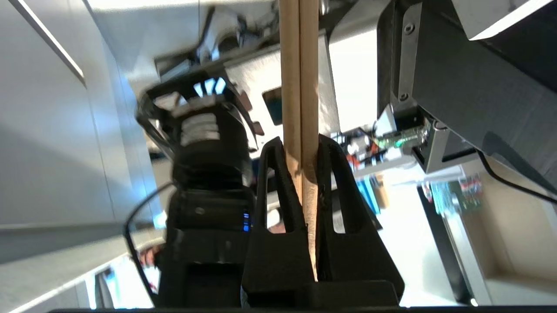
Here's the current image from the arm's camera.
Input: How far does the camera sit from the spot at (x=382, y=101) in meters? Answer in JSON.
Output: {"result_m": 0.350}
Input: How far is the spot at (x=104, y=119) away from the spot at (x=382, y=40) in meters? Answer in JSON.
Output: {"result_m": 0.711}
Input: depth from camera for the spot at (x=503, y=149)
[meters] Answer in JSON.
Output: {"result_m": 0.230}
